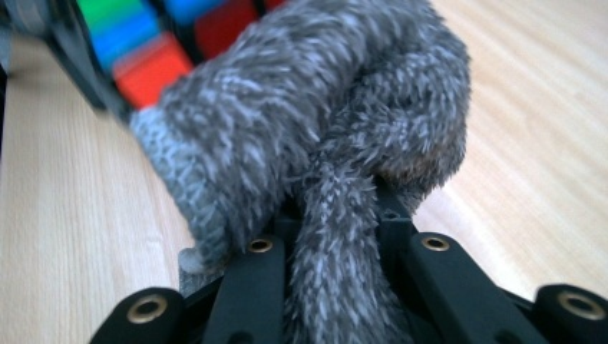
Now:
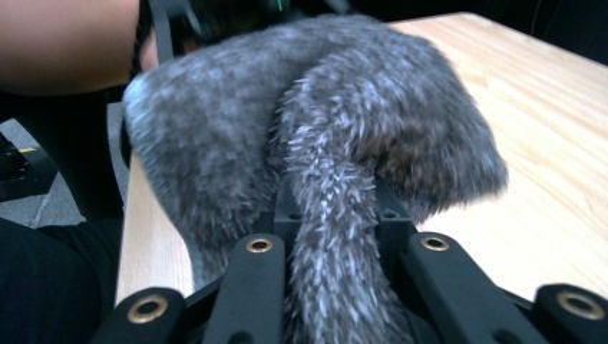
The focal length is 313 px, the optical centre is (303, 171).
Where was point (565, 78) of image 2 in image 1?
out of view
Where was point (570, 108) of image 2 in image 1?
[524, 19]
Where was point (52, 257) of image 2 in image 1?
out of view
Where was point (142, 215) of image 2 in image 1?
[24, 164]
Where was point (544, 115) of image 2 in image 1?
[497, 28]
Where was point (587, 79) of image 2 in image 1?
out of view
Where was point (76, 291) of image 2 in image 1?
out of view
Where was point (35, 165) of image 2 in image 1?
out of view
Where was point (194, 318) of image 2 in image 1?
on the gripper
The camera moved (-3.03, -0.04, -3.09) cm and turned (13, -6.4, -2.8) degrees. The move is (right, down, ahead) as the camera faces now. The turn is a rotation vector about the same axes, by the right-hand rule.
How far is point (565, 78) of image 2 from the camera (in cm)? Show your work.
In image 1: out of view, so can't triangulate
Estimated depth: about 39.4 cm
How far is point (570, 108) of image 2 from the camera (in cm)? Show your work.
In image 1: (524, 19)
Lens distortion: small
Without the rotation = (524, 19) rotated by (-13, 6.4, 2.8) degrees = (566, 102)
Parallax in y = 102 - 108 = -6 px, too small to triangulate
Estimated depth: about 34.4 cm
